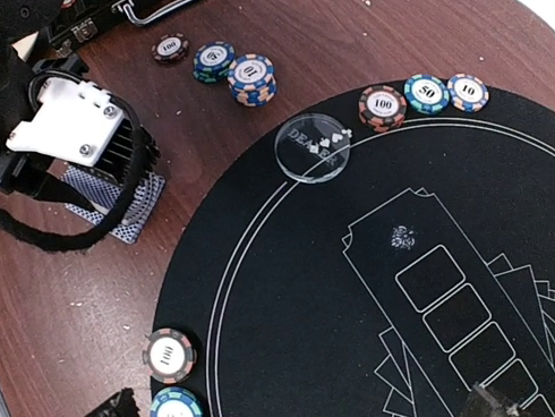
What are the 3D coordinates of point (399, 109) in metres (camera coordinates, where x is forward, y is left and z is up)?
(0.299, -0.100, 0.082)

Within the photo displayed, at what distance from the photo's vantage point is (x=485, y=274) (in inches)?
10.01

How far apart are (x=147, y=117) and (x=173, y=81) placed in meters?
0.05

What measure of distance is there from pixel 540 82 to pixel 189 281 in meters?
0.38

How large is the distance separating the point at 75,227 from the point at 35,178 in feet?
0.34

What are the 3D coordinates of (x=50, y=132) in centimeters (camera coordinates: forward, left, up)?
(19.1, 13.0, 4.3)

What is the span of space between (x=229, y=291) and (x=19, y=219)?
0.23 m

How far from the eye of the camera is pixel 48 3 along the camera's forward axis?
0.14 meters

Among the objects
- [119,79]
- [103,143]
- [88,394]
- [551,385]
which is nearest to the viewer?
[103,143]

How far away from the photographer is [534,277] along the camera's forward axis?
24.8 centimetres

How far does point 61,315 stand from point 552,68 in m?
0.54

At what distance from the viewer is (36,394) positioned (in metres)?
0.26

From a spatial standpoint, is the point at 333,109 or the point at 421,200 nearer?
the point at 421,200

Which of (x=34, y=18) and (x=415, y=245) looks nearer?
(x=34, y=18)

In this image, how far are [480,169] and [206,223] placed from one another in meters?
0.23

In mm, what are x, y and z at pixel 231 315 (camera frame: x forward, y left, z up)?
(267, 33, -76)

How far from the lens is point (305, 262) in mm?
276

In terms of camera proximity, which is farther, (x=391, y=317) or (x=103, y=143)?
(x=391, y=317)

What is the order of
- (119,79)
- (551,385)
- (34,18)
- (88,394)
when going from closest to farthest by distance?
(34,18), (551,385), (88,394), (119,79)

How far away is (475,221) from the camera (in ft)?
0.89

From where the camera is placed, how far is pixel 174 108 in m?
0.35

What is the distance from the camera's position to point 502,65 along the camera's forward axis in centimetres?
32.7

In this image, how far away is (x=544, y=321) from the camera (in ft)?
0.77
